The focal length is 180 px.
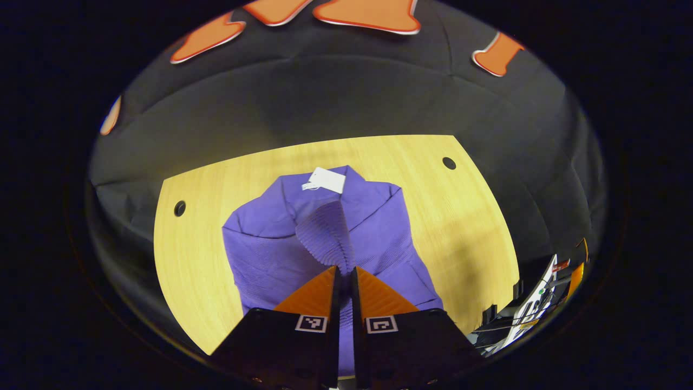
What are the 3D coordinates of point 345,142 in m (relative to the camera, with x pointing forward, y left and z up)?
(0.443, 0.001, 0.171)

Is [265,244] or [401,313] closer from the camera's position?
[401,313]

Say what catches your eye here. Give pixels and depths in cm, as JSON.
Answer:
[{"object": "garment", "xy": [281, 244], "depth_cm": 30.4}, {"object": "pale wooden bench", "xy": [466, 227], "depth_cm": 36.4}, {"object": "black cloth wall", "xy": [346, 97], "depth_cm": 29.4}, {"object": "white tag", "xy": [326, 179], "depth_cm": 38.7}]

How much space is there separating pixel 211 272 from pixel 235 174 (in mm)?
290

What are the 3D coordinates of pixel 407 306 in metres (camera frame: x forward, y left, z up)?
(0.079, -0.036, -0.072)

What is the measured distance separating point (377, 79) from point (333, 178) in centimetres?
26.1

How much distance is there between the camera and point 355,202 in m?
0.36

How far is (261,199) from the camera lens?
0.35 meters

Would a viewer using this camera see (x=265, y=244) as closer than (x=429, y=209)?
Yes

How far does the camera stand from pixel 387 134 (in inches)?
18.03

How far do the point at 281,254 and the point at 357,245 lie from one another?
0.14m

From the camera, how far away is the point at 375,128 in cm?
41.9

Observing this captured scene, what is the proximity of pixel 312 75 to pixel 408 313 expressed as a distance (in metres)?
0.36

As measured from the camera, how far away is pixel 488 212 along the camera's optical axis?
393 mm

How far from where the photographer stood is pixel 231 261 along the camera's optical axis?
0.27 m

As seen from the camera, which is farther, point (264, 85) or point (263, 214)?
point (263, 214)

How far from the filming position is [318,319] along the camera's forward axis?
0.211 feet

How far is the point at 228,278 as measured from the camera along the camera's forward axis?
10.48 inches
